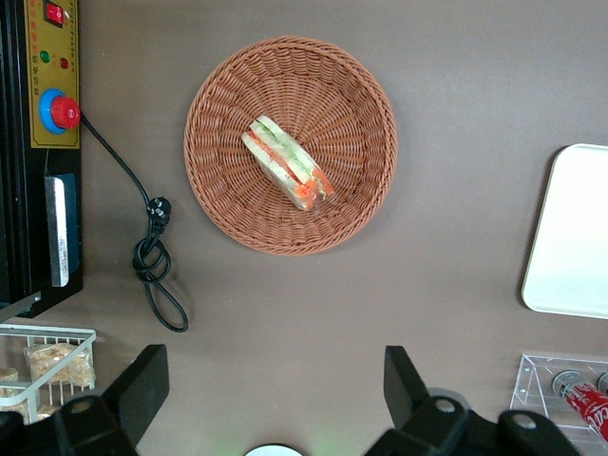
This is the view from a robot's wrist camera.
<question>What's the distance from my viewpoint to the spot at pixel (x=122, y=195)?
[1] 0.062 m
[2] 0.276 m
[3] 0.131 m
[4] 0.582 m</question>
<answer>4</answer>
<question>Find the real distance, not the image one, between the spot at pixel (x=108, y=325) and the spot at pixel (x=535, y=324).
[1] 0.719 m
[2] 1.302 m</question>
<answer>1</answer>
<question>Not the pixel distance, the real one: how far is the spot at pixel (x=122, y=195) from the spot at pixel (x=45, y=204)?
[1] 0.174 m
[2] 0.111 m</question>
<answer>2</answer>
